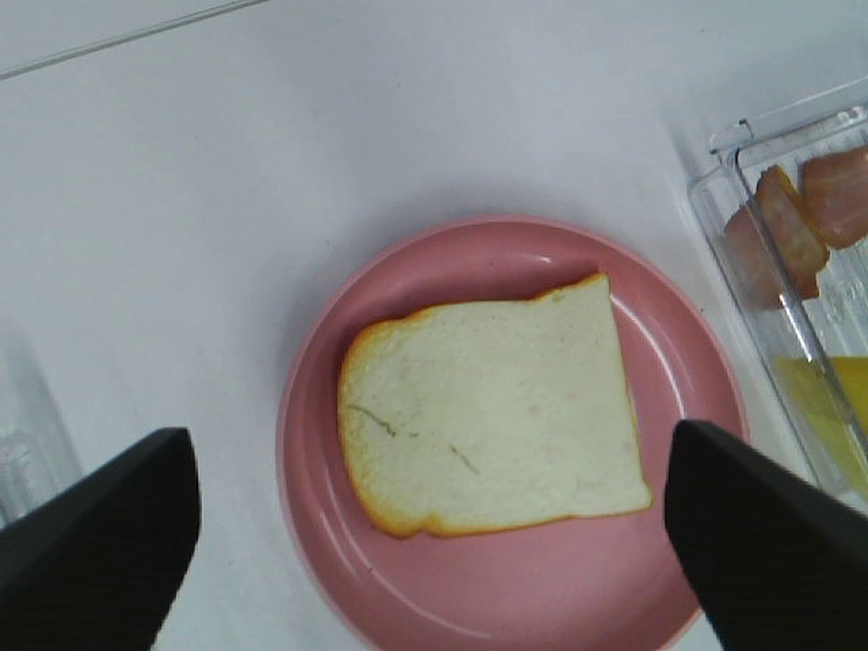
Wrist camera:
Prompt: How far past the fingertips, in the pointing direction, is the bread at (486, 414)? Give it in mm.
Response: Around 157 millimetres forward.

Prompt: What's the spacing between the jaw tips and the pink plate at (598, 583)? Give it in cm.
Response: About 23.0 centimetres from the pink plate at (598, 583).

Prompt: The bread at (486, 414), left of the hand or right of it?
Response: Right, judging by the image.

